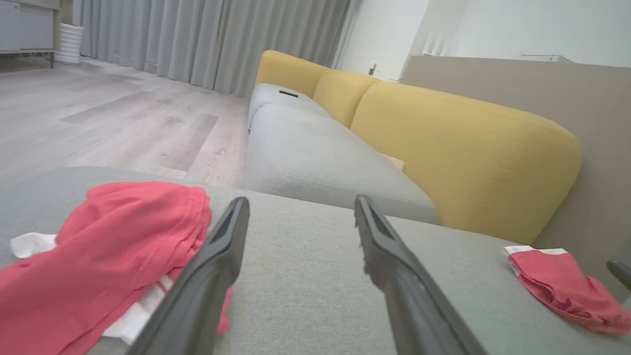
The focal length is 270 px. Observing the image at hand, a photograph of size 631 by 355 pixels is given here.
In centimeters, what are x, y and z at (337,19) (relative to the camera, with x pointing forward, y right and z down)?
(353.4, 28.4, -204.9)

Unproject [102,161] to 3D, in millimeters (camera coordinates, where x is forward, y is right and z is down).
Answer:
(1091, -905, -69)

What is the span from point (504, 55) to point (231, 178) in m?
1.614

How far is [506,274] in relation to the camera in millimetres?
472

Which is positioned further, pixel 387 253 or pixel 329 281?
pixel 329 281

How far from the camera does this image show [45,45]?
201.0 cm

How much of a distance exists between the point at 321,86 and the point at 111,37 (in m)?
2.662

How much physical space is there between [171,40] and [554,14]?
11.815 feet

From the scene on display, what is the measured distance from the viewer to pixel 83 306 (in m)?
0.185

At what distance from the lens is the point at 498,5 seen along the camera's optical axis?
5.300 ft

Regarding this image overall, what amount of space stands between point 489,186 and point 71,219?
2.965 feet

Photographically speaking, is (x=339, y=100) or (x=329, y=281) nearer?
(x=329, y=281)

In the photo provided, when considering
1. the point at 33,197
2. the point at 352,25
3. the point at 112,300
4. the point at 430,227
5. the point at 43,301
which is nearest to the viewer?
the point at 43,301

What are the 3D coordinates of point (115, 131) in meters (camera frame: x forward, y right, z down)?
(1.405, -1.089, -0.253)

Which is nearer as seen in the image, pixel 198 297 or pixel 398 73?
pixel 198 297

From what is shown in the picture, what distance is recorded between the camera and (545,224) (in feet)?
2.926

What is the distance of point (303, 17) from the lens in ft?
11.303

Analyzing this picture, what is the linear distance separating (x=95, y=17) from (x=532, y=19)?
162.65 inches

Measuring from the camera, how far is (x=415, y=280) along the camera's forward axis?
0.223 ft

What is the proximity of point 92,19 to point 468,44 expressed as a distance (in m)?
3.907

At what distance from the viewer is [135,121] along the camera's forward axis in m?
1.643

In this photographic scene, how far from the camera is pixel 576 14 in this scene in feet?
3.917

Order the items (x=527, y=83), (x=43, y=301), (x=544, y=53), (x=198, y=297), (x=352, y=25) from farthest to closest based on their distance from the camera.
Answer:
1. (x=352, y=25)
2. (x=544, y=53)
3. (x=527, y=83)
4. (x=43, y=301)
5. (x=198, y=297)
